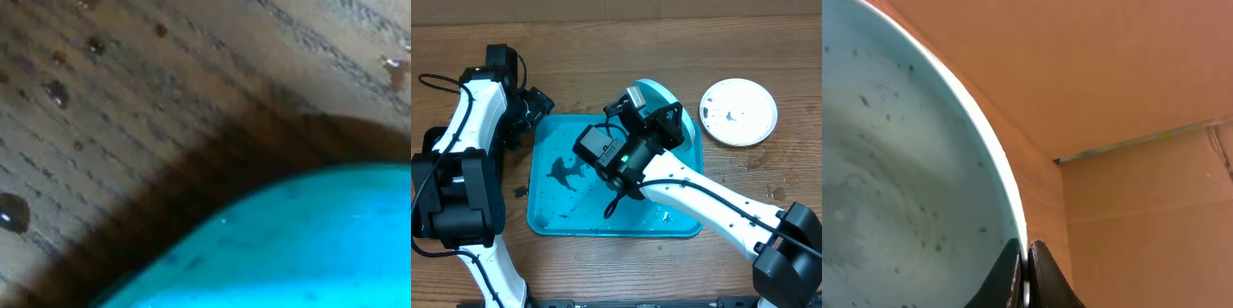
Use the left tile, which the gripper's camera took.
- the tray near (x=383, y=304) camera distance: 154 mm.
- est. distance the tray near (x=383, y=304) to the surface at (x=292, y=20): 72 mm.
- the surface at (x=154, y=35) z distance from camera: 125 mm.
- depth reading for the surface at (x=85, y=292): 146 mm.
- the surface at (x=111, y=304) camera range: 138 mm.
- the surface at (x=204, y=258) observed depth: 141 mm.
